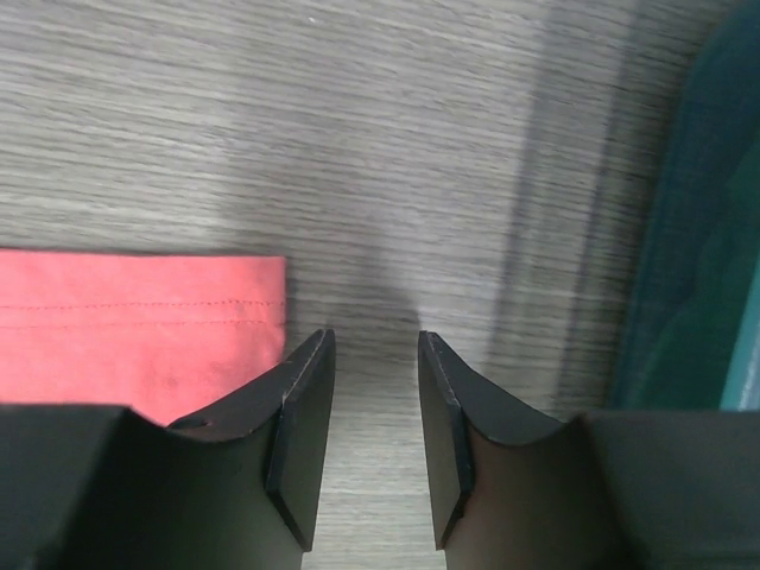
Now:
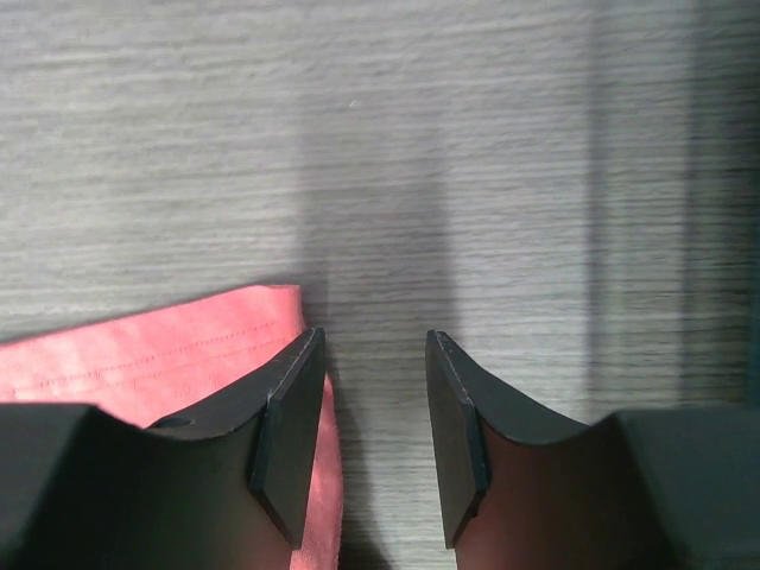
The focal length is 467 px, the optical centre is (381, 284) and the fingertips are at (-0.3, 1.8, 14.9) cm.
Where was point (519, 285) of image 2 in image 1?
[447, 245]
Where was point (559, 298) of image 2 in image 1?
[479, 263]
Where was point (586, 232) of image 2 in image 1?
[512, 204]
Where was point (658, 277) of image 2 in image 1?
[562, 257]
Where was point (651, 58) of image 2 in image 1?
[590, 58]
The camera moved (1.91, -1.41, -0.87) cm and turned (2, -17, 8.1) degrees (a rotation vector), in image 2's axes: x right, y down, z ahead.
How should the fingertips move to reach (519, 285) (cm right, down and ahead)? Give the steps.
In image 1: (447, 245)
Lens distortion: small
With the camera's turn undone = (447, 245) rotated by (-2, 17, -8.1) degrees = (592, 239)
Disparity in x = 592 - 519 = 73 px
Pixels from centre = 592 - 381 = 211 px
Depth = (focal length * move right - pixels from centre * move ahead) / disparity = (467 * 1.91 - 211 * (-0.87)) / 73 = (891.97 - (-183.57)) / 73 = 1075.54 / 73 = 14.7 cm
Right of the camera = (x - centre x) * depth / focal length = (519 - 381) * 14.7 / 467 = 4.3 cm
Down from the camera = (y - centre y) * depth / focal length = (285 - 284) * 14.7 / 467 = 0.0 cm
Offset = (right, down, depth) - fingertips = (4.3, 0.0, 14.7) - (-0.3, 1.8, 14.9) = (4.6, -1.8, -0.2) cm
Between the fingers? maybe
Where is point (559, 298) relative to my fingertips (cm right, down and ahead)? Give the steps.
In image 1: (479, 263)
Lens distortion: small
With the camera's turn undone = (479, 263) rotated by (-2, 17, -8.1) degrees = (634, 252)
Disparity in x = 634 - 559 = 75 px
Pixels from centre = 634 - 381 = 253 px
Depth = (focal length * move right - pixels from centre * move ahead) / disparity = (467 * 1.91 - 253 * (-0.87)) / 75 = (891.97 - (-220.11)) / 75 = 1112.08 / 75 = 14.8 cm
Right of the camera = (x - centre x) * depth / focal length = (559 - 381) * 14.8 / 467 = 5.6 cm
Down from the camera = (y - centre y) * depth / focal length = (298 - 284) * 14.8 / 467 = 0.4 cm
Offset = (right, down, depth) - fingertips = (5.6, 0.4, 14.8) - (-0.3, 1.8, 14.9) = (5.9, -1.4, -0.1) cm
Between the fingers? no
